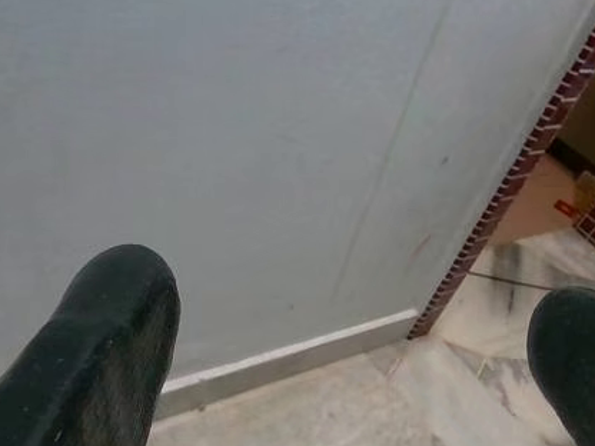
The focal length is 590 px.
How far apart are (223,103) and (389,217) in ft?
1.31

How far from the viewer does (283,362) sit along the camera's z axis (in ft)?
3.41

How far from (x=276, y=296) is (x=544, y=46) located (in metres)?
0.55

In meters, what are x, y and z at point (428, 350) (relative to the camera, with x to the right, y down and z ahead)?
(0.283, 0.281, 1.233)

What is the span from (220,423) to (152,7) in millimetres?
696

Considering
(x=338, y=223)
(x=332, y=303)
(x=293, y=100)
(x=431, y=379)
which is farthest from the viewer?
(x=431, y=379)

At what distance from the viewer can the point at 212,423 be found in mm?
967

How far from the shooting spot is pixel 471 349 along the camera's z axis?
127.1 cm

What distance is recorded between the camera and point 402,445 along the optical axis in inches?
40.57

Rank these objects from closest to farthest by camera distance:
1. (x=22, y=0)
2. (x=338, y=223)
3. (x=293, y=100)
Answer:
1. (x=22, y=0)
2. (x=293, y=100)
3. (x=338, y=223)

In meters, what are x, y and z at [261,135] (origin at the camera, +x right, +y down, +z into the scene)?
(-0.043, -0.100, 0.684)

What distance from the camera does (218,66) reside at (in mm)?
597

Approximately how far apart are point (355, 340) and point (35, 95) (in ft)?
2.57

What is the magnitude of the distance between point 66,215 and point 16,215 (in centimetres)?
4.8

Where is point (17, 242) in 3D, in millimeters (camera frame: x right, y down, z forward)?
(-289, 21, 605)

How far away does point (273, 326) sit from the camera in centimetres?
97.1

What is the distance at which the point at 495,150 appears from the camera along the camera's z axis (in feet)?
3.18

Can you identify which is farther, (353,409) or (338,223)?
(353,409)

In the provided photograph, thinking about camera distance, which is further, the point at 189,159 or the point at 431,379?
the point at 431,379

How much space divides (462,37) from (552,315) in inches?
28.51

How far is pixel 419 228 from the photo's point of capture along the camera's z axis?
1003 mm

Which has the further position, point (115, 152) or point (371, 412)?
point (371, 412)

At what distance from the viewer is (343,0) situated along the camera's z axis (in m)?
0.62
